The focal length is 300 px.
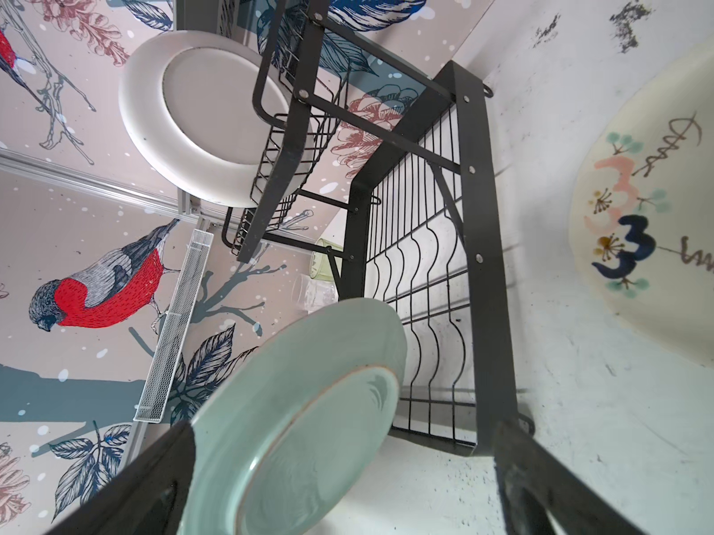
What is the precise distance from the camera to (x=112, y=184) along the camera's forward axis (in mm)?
812

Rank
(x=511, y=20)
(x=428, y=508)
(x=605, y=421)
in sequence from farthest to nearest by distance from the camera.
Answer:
(x=511, y=20) → (x=428, y=508) → (x=605, y=421)

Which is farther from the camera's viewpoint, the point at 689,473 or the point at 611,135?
the point at 611,135

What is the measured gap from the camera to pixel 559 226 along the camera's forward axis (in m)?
0.281

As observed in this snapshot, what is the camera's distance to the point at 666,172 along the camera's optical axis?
0.216m

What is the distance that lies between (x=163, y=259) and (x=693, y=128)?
1.001m

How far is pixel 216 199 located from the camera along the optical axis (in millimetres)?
297

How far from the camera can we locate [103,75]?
0.578 m

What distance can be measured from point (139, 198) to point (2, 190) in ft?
0.966

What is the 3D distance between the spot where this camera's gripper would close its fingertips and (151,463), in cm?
5.2

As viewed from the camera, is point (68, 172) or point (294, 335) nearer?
point (294, 335)

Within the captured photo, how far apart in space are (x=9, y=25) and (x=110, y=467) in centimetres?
82.8

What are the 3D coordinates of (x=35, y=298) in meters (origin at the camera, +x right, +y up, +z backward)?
(-0.760, -0.069, -0.677)

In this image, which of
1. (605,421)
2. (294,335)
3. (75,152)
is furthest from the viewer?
(75,152)

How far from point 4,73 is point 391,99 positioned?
0.787 metres

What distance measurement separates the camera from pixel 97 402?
666 millimetres

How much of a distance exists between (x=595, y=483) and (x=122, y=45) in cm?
86.0

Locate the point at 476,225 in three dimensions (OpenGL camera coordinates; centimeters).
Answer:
(11.4, 3.7, -29.2)

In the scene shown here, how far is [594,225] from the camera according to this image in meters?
0.243

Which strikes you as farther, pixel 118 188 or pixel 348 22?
pixel 118 188

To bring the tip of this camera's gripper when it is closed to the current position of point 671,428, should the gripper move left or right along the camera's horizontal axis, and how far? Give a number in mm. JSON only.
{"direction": "right", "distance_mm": 197}

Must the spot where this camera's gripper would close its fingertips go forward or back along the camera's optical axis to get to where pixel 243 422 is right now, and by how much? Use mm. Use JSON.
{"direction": "forward", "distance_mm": 49}

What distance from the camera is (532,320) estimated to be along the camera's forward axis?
0.284 metres

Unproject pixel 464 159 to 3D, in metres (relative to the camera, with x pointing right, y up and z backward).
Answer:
(0.110, 0.105, -0.315)

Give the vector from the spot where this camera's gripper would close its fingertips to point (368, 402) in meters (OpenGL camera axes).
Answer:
(0.013, -0.037, -0.113)

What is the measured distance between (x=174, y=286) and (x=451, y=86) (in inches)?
32.24

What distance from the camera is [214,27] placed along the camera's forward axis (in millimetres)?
360
